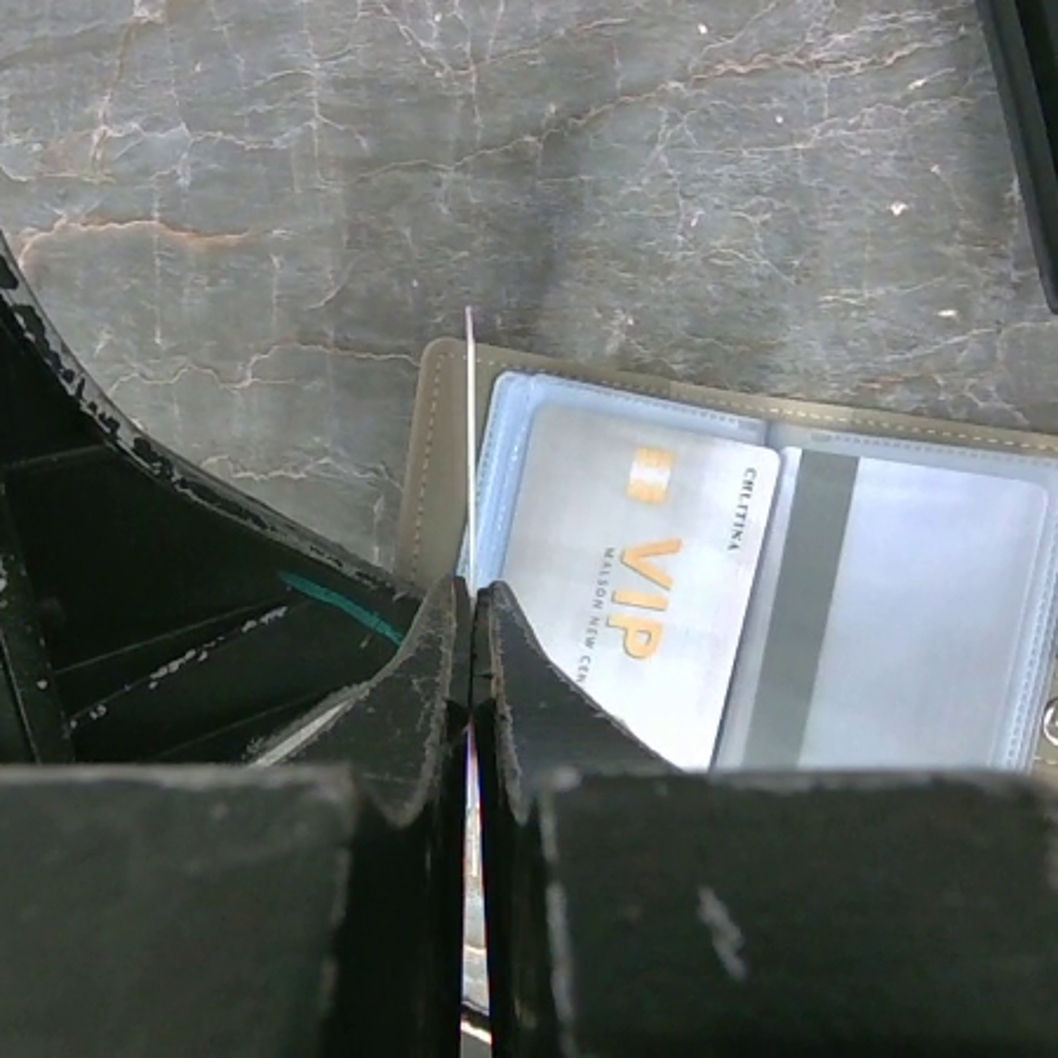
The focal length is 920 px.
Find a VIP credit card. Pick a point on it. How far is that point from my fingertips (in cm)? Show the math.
Where the fingertips would meet: pixel (471, 606), depth ≈ 14.9 cm
VIP credit card: pixel (638, 527), depth ≈ 20.1 cm
Ahead = object depth − fingertip depth = 20.1 − 14.9 = 5.2 cm
Right of the fingertips ≈ 3.6 cm
Down from the fingertips ≈ -1.1 cm
Distance = √(ahead² + right² + down²) = √(5.2² + 3.6² + (-1.1)²) = 6.4 cm
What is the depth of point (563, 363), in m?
0.227
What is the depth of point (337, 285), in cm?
25.0
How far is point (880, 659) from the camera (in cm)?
18.6
